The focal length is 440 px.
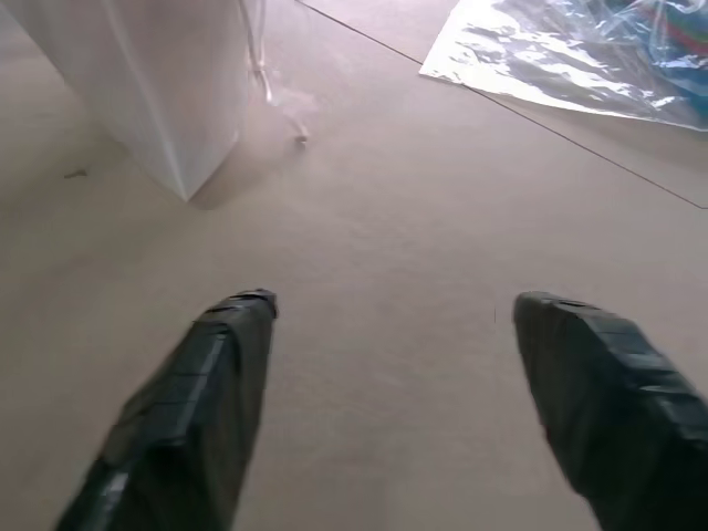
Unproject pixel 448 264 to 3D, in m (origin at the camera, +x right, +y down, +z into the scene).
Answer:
(0.042, 0.000, 0.184)

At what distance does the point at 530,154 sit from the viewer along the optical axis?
0.768ft

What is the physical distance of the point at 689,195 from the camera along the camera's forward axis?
22.3 centimetres

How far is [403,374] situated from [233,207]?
106mm

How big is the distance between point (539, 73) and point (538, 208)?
11.9 cm

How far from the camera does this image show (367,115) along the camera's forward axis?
9.63 inches

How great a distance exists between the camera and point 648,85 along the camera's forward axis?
26.9cm

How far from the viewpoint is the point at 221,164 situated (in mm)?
210

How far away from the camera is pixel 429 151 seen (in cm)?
22.9

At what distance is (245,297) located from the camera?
95 millimetres

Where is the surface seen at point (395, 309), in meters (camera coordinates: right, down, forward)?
(0.018, 0.017, 0.167)

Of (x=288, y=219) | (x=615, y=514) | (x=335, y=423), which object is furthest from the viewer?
(x=288, y=219)

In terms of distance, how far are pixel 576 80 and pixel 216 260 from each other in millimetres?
247

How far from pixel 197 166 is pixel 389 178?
0.090m

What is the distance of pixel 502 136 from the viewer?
0.242 m

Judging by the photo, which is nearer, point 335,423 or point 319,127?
point 335,423

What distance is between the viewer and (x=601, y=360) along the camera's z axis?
0.223 ft

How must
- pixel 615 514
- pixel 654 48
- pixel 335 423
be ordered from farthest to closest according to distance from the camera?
1. pixel 654 48
2. pixel 335 423
3. pixel 615 514

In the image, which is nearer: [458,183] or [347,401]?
[347,401]

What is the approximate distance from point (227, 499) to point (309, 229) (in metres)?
0.133

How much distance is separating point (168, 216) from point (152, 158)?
0.025 m

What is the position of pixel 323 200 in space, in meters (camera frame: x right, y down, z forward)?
(-0.011, -0.030, 0.202)
